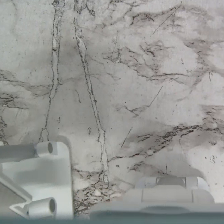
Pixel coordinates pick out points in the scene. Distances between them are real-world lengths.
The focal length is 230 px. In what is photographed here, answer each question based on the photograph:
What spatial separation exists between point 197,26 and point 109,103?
11.6 centimetres

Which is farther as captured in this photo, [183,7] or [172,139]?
[183,7]

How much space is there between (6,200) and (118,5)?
202 mm

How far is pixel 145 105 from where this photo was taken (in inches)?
8.76

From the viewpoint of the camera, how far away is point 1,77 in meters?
0.271

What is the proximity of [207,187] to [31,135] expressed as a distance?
0.578ft

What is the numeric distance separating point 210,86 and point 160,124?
2.35 inches

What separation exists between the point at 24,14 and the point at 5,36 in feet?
0.101

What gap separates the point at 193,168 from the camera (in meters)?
0.198

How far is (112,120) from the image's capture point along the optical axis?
228 millimetres

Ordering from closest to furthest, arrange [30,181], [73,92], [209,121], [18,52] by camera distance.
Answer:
1. [209,121]
2. [30,181]
3. [73,92]
4. [18,52]

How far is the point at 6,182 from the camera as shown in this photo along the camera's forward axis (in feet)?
0.449

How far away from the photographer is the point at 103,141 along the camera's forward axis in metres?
0.226

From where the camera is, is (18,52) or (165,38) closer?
(165,38)

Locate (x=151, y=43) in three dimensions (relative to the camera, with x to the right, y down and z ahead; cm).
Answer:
(4.3, -6.6, 23.5)

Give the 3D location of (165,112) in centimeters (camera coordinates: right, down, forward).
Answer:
(5.3, 0.0, 21.6)

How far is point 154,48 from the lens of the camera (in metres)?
0.233

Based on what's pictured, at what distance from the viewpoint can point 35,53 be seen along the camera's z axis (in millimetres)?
267

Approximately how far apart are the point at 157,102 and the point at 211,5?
0.112 meters

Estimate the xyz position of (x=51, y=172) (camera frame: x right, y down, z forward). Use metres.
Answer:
(-0.053, 0.053, 0.222)

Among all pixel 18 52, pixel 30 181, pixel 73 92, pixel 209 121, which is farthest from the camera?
pixel 18 52

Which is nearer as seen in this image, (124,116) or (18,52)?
(124,116)

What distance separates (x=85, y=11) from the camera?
264 millimetres
